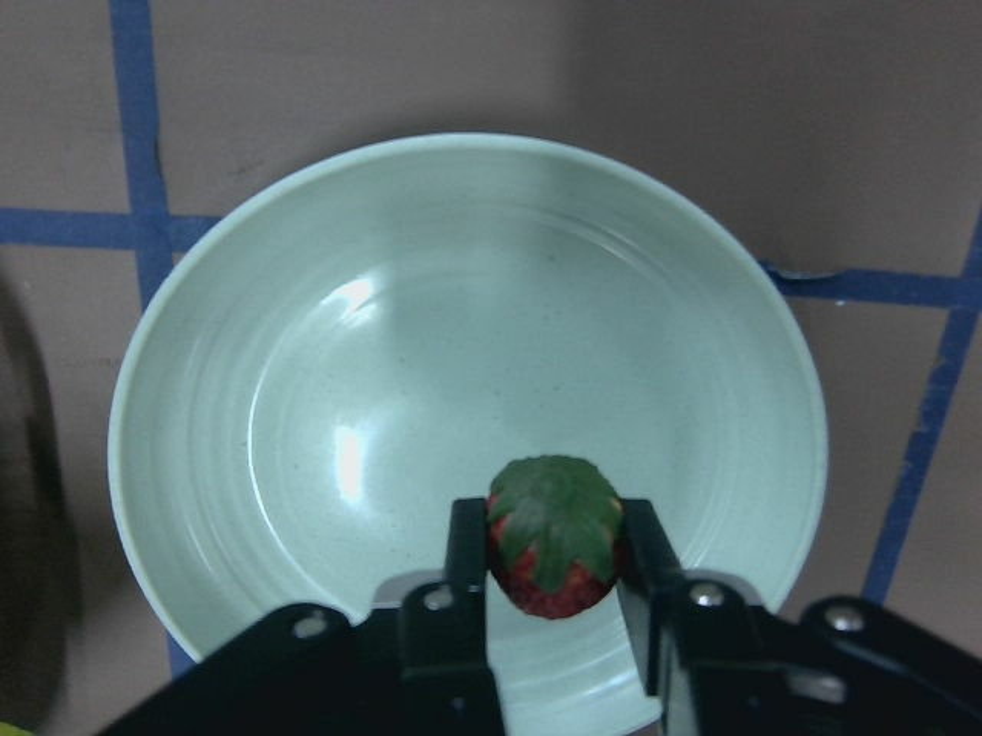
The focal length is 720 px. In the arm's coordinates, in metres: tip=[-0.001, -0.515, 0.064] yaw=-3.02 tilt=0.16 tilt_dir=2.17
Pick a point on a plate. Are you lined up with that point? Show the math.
Plate: pixel (431, 310)
Going straight down, the gripper lands at: (555, 539)
Gap right in the picture ≈ -0.028 m
Gap up in the picture ≈ 0.038 m
Picture right, in the arm's axes = (cos(yaw), sin(yaw)) = (cos(-3.02), sin(-3.02)) = (-0.993, -0.121)
Picture up, in the arm's axes = (-sin(yaw), cos(yaw)) = (0.121, -0.993)
Move = gap right · picture right + gap up · picture up = -0.028 · (-0.993, -0.121) + 0.038 · (0.121, -0.993) = (0.032, -0.034) m
New position = tip + move = (-0.001, -0.515) + (0.032, -0.034) = (0.031, -0.549) m
Distance to move = √(0.032² + (-0.034)²) = 0.047 m
Lined up (within 0.02 m)? 0.047 ≥ 0.02, so no
